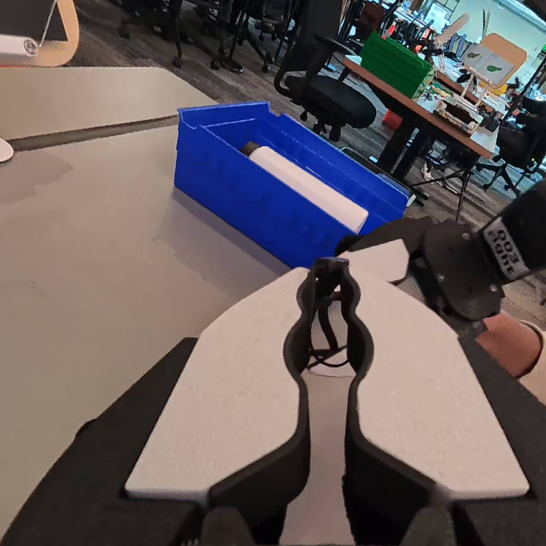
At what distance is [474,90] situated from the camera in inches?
102.86

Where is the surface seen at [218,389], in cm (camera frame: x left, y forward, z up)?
(1.0, 8.2, -2.4)

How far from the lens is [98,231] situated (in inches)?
18.34

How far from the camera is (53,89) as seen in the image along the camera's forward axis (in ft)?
2.173

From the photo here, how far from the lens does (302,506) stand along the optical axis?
304 mm

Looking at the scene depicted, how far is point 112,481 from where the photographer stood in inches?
2.62

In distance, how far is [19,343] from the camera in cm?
33.9

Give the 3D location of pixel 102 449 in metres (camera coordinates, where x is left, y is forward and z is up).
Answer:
(0.028, 0.072, -0.031)

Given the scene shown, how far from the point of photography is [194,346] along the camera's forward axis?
0.095 m

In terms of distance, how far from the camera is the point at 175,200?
1.841 ft

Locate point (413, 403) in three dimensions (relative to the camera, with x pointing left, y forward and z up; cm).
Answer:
(-2.8, 7.2, -2.6)

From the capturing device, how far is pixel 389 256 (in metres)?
0.251
